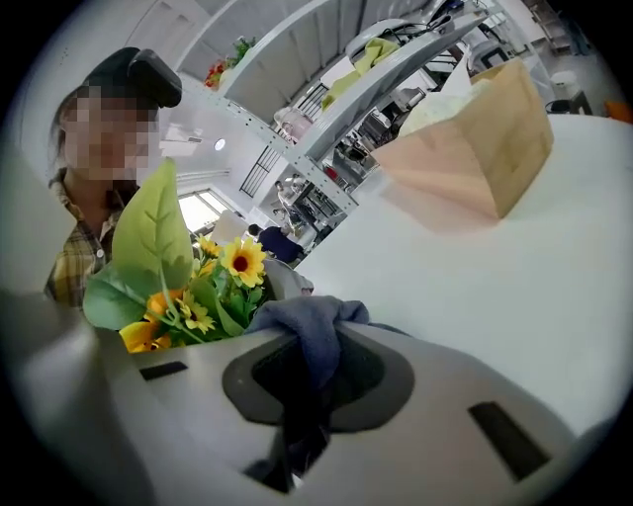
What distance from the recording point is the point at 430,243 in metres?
0.12

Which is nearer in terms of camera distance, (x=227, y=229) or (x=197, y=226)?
(x=227, y=229)

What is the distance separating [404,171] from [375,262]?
0.456 ft

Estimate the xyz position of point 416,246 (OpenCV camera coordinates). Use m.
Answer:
(0.097, -0.002, 0.137)

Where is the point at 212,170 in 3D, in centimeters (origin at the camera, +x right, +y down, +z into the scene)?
(-467.3, -334.3, 512.5)

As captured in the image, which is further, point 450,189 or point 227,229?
point 227,229

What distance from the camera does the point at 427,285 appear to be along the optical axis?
101 millimetres

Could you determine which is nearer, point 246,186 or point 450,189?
point 450,189

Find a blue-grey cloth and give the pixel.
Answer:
(309,330)

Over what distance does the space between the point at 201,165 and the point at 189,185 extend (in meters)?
1.02

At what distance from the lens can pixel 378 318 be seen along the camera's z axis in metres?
0.12

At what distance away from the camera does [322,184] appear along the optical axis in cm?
51.0

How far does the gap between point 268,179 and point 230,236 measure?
438.8 centimetres

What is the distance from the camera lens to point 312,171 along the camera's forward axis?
19.31 inches

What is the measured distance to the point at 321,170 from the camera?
492 millimetres

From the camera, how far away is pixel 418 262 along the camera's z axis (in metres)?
0.12

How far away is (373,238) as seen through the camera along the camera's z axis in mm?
222

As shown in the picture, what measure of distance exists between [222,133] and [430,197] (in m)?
7.61
